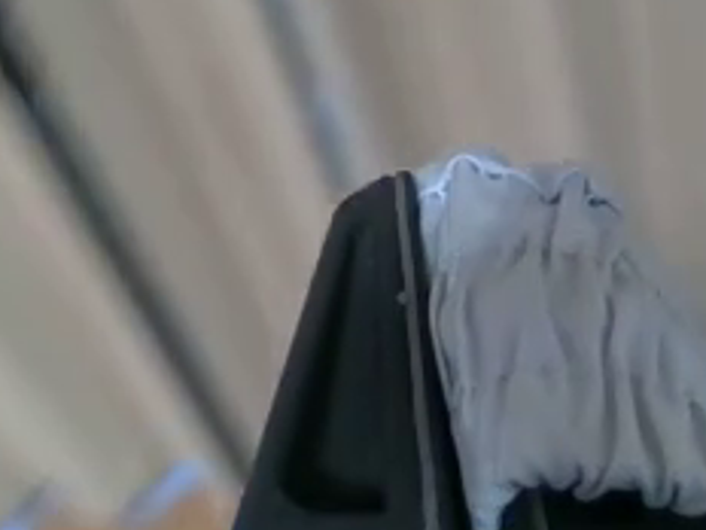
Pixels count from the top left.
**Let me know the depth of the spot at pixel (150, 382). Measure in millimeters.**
1155 mm

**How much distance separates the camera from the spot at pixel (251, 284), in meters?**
1.076 m

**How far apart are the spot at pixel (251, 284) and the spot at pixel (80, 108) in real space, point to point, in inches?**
11.5 in

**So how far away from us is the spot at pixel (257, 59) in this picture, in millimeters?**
818 mm

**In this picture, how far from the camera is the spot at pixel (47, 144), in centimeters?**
53.8 cm

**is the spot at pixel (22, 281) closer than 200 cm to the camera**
yes

